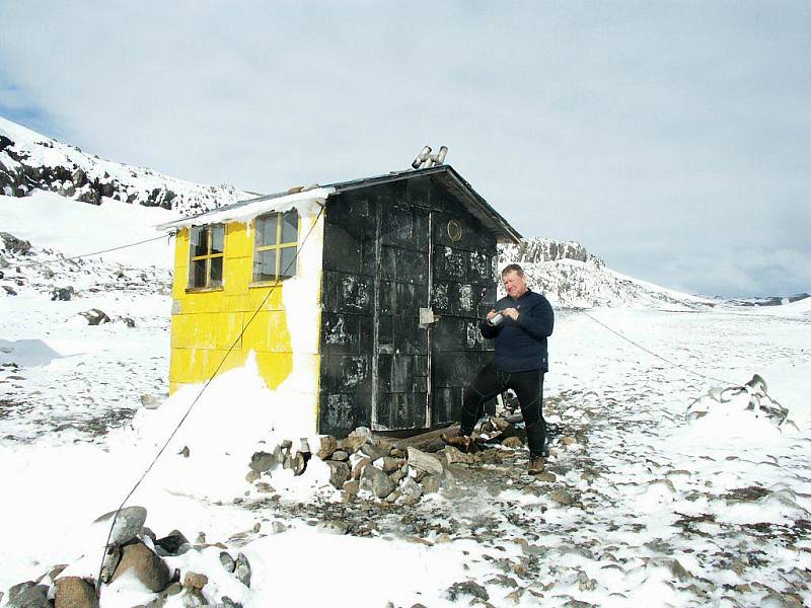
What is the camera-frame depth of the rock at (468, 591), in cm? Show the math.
Edge pixels: (447, 590), (487, 591)
Physical span across the view ≈ 27.6 cm
Span in the image = sqrt((487 - 447)^2 + (591 - 590)^2) = 40 px
Focal length ≈ 590 px
Distance = focal length * physical span / span in the image = 590 * 27.6 / 40 = 407.1 cm
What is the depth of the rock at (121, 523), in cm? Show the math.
Edge pixels: (96, 524), (143, 506)
Physical span across the view ≈ 34.8 cm
Span in the image = sqrt((143 - 96)^2 + (524 - 506)^2) = 50 px
Distance = focal length * physical span / span in the image = 590 * 34.8 / 50 = 410.6 cm
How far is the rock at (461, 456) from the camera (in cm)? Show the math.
Edge pixels: (444, 455), (475, 456)
Physical span across the view ≈ 38.2 cm
Span in the image = sqrt((475 - 444)^2 + (456 - 455)^2) = 31 px
Distance = focal length * physical span / span in the image = 590 * 38.2 / 31 = 727.0 cm
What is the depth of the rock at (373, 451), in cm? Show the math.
Edge pixels: (362, 444), (383, 457)
Physical span across the view ≈ 28.4 cm
Span in the image = sqrt((383 - 362)^2 + (457 - 444)^2) = 25 px
Distance = focal length * physical span / span in the image = 590 * 28.4 / 25 = 670.2 cm
